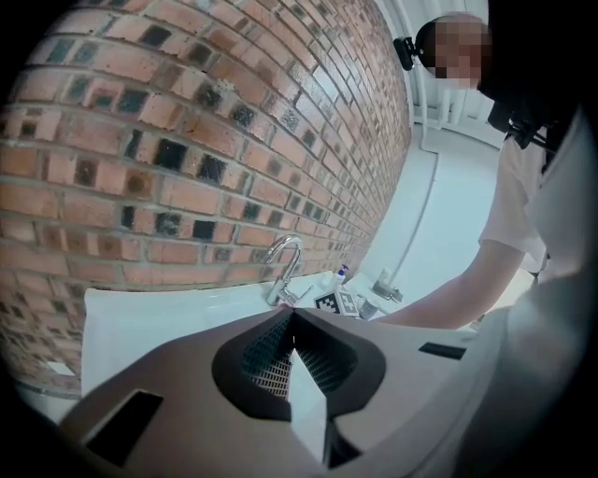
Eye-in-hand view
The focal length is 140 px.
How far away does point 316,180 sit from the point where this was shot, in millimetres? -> 434
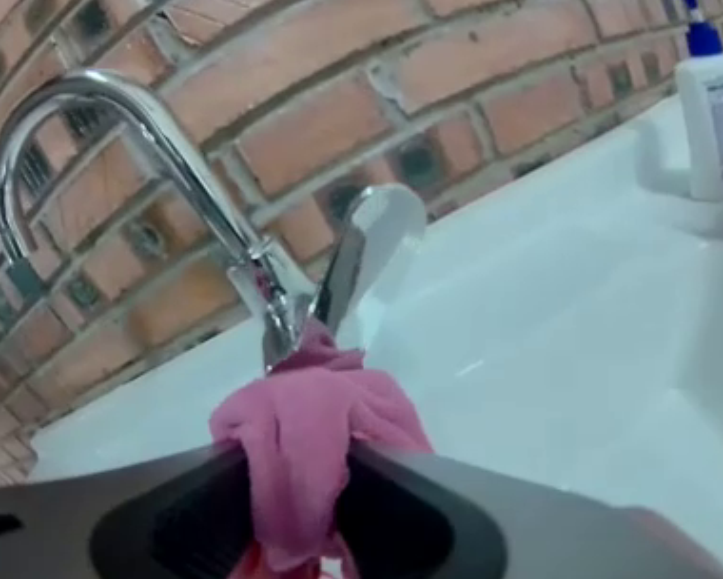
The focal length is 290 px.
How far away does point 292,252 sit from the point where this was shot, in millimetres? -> 230
